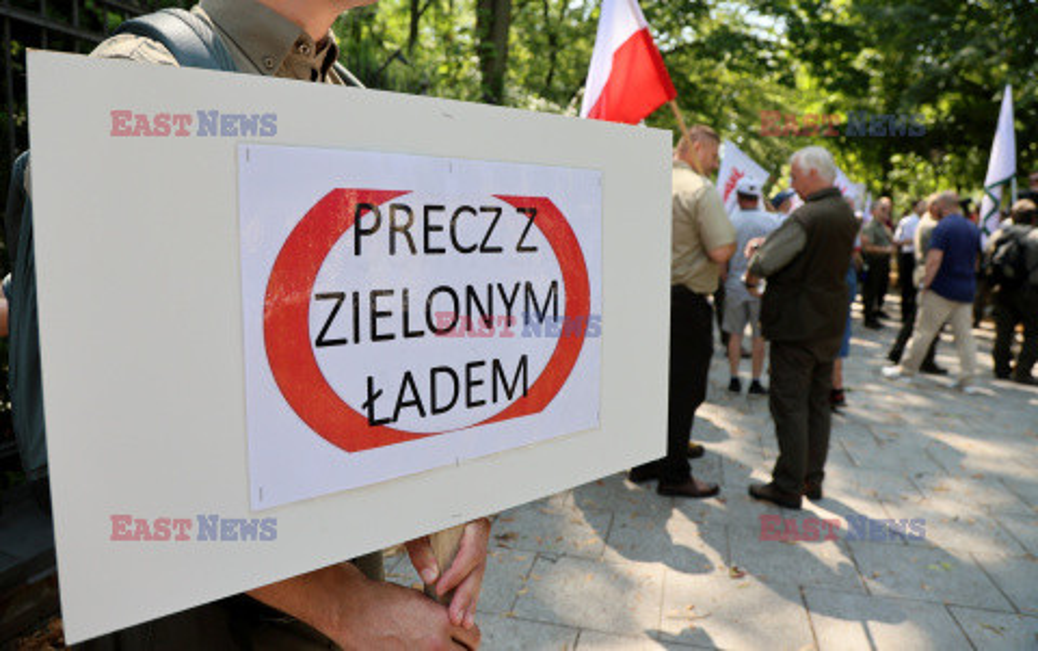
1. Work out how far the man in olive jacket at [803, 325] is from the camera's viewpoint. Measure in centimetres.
454.2 centimetres or so.
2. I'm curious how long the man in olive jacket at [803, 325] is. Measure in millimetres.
Best guess, 1784 millimetres.
